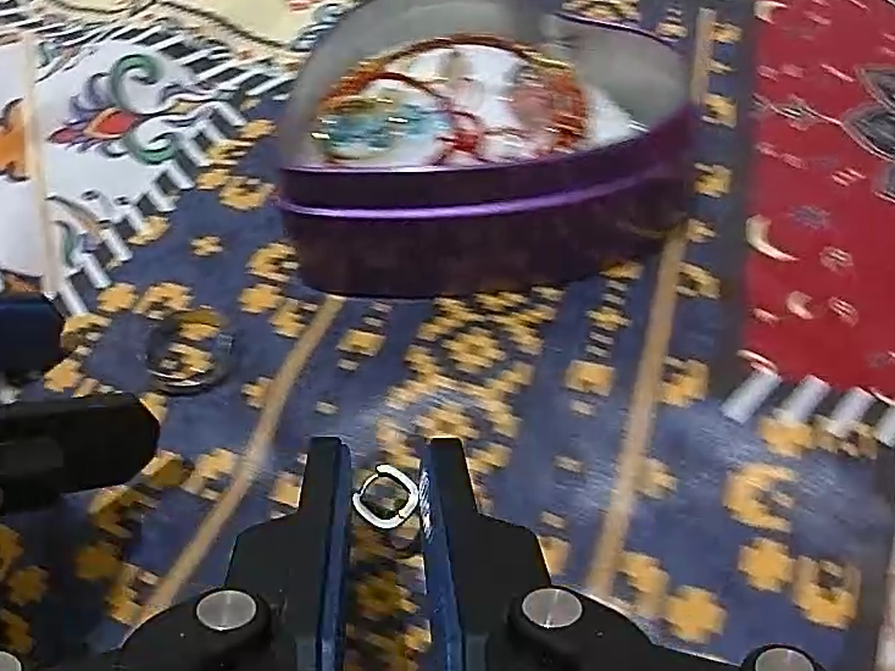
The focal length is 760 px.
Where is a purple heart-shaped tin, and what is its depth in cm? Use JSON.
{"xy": [494, 193], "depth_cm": 14.9}
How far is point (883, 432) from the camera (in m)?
0.115
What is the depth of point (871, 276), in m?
0.147
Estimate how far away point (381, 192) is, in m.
0.151
